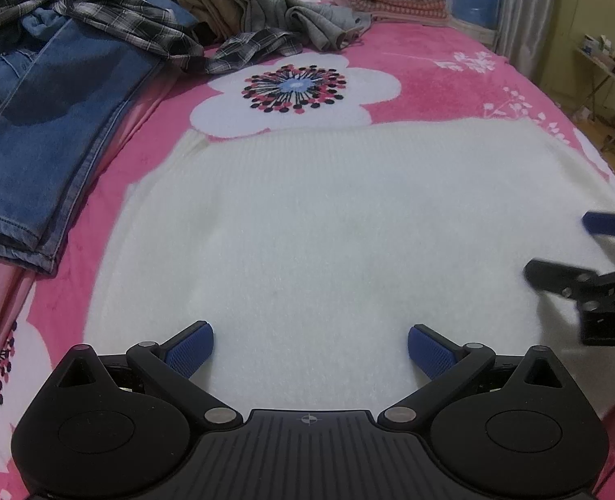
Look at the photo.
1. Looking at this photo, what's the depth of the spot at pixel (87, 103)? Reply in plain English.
The distance between the camera and the spot at pixel (87, 103) comes out to 24.6 cm.
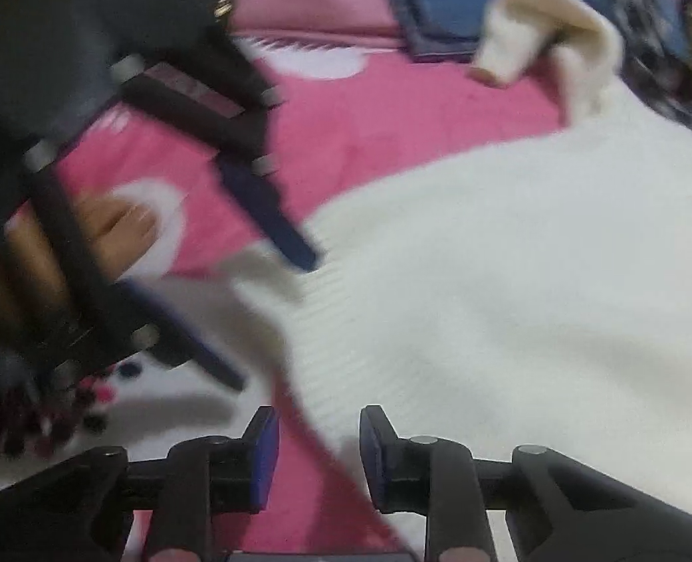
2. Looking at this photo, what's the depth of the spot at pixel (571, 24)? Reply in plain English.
The distance between the camera and the spot at pixel (571, 24) comes out to 44.1 cm.
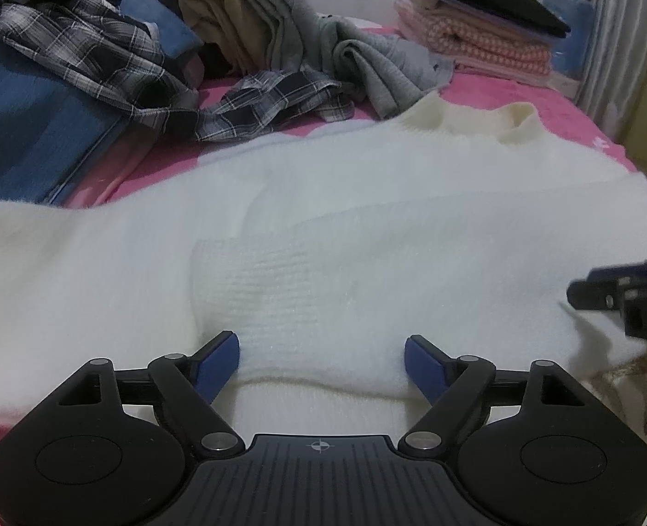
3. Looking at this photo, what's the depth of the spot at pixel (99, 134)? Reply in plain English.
The distance between the camera and the spot at pixel (99, 134) comes out to 20.9 cm.
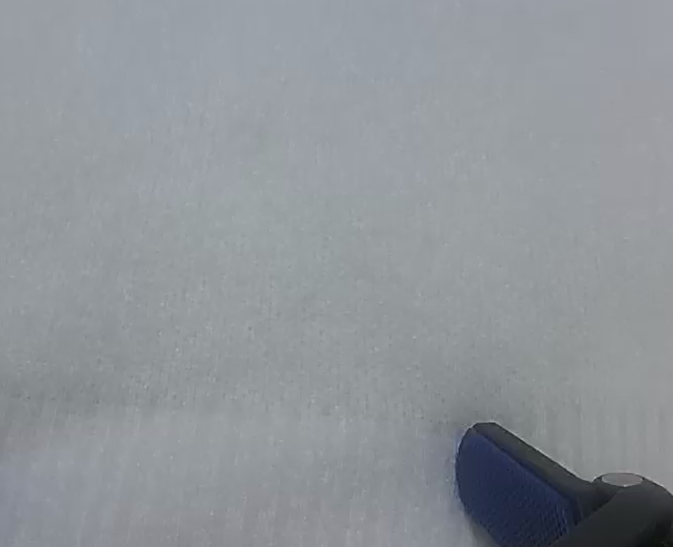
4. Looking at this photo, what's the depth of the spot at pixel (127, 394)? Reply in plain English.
The distance between the camera and the spot at pixel (127, 394) comes out to 14.9 cm.
